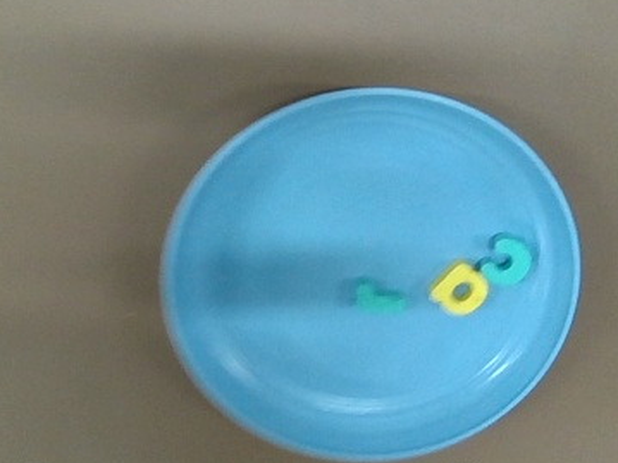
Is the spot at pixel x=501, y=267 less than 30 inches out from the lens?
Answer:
yes
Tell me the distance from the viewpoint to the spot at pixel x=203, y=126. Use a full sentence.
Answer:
The distance between the lens and the spot at pixel x=203, y=126 is 12.4 inches.
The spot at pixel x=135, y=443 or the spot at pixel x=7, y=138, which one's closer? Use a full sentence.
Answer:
Comparing how far the spot at pixel x=7, y=138 and the spot at pixel x=135, y=443 are from the camera, the nearer is the spot at pixel x=7, y=138.
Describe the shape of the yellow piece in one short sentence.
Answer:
It is shaped like a lowercase letter "a", with a rounded loop around a hole.
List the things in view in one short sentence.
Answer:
There is a blue plate holding one yellow and two teal letter-shaped pieces, on a plain brownish surface.
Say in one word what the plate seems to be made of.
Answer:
Plastic
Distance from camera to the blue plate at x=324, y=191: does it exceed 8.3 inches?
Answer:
yes
